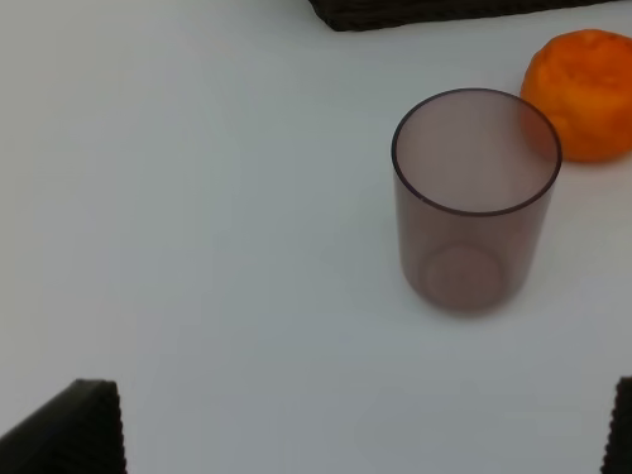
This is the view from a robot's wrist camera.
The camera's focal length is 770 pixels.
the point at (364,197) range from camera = 43.9 centimeters
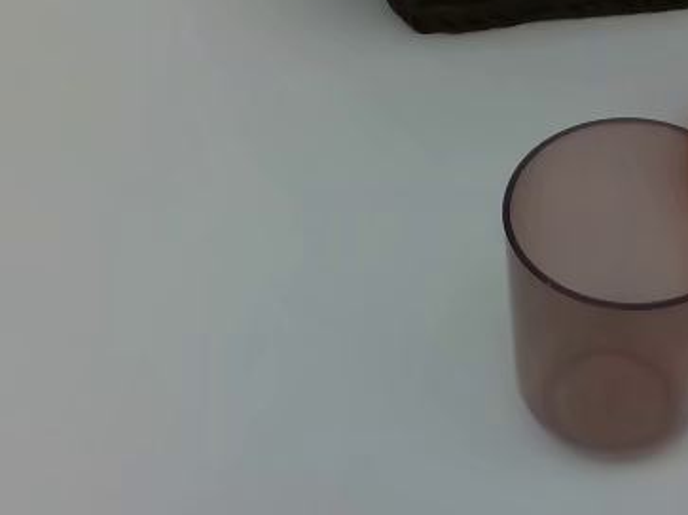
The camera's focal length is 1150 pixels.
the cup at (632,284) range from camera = 38.7 centimeters
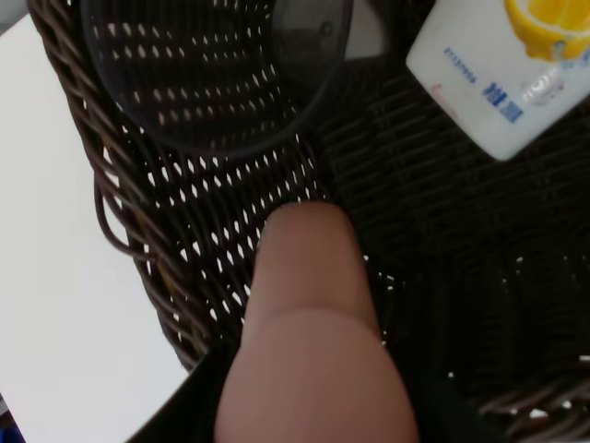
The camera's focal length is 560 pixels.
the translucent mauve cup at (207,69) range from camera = 21.1 centimeters
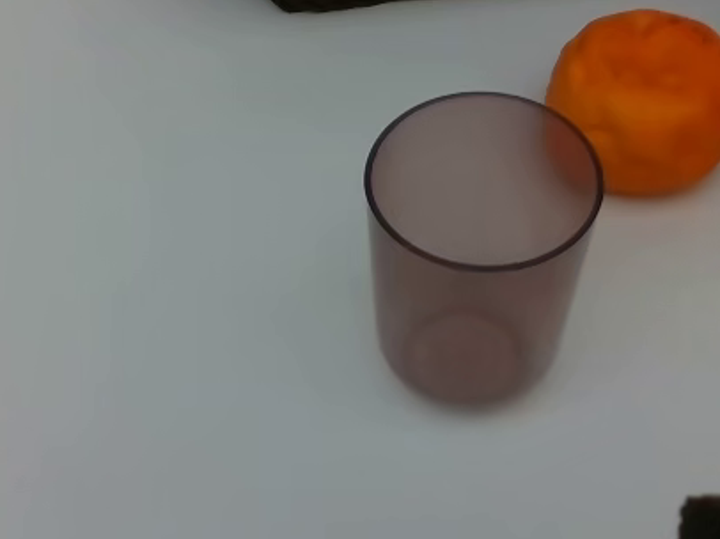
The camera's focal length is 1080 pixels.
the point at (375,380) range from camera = 40.6 centimeters
